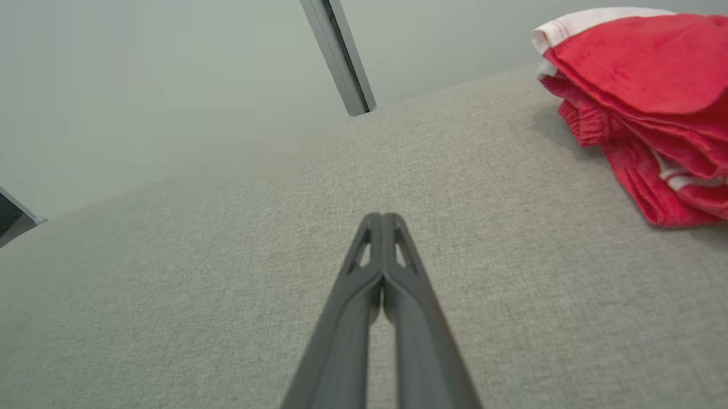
Which is the far one, pixel (710, 241) or pixel (299, 218)?
Pixel (299, 218)
Distance of pixel (299, 218) relative to pixel (552, 341)? A rough figure will do. Don't use digits.
Twenty centimetres
What's the depth to pixel (42, 270)? A rough figure will do. Don't use digits.
Forty centimetres
Pixel (643, 30) is how far from the camera? A rough figure will do. Don't use digits.
Twenty centimetres
Say the depth of pixel (592, 37). A rough figure will do. Don't use digits.
Twenty-one centimetres
Compared to pixel (552, 341), how much farther from the lens is pixel (540, 110)? A rough figure will do. Don't use digits.
Thirteen centimetres
